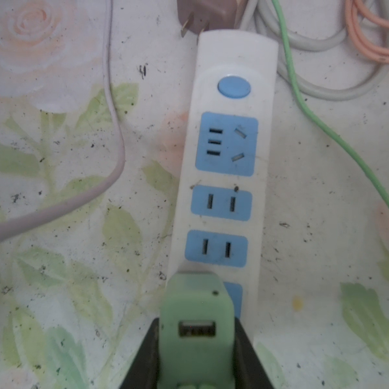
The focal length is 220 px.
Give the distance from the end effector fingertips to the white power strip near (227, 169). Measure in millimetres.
79 millimetres
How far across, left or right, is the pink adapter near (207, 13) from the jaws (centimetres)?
right 1.0 centimetres
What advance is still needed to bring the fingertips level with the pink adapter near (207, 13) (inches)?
5.0 inches
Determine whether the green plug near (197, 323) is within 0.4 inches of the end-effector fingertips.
no
